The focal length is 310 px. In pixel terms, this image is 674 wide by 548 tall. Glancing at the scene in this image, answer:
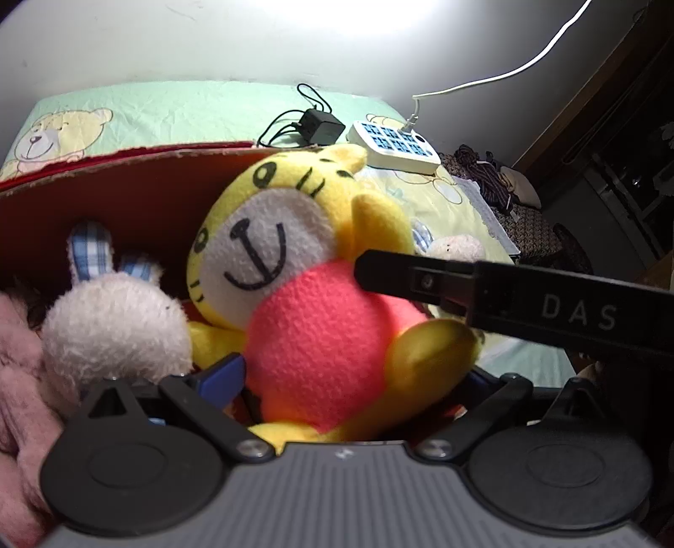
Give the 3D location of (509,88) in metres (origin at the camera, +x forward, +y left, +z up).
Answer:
(0.788, -0.531, 0.628)

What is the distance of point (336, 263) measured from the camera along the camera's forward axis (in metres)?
0.141

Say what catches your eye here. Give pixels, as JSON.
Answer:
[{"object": "pink plush", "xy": [16, 362]}]

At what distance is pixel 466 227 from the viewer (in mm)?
492

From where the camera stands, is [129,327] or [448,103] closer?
[129,327]

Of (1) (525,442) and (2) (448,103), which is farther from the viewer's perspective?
(2) (448,103)

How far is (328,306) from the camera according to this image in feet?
0.428

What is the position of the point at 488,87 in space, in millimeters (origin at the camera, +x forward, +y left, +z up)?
(754, -429, 588)

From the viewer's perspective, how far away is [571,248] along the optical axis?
6.340ft

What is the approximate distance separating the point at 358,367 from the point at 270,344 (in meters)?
0.040

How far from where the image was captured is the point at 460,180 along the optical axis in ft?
2.841

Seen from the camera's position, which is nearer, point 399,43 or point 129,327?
point 129,327

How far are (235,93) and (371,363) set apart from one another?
509 millimetres

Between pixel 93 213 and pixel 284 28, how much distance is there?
1.614 ft

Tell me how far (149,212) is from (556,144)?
156.4 centimetres

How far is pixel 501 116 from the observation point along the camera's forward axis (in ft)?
2.994

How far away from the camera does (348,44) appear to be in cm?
49.6

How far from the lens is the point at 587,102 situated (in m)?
0.893
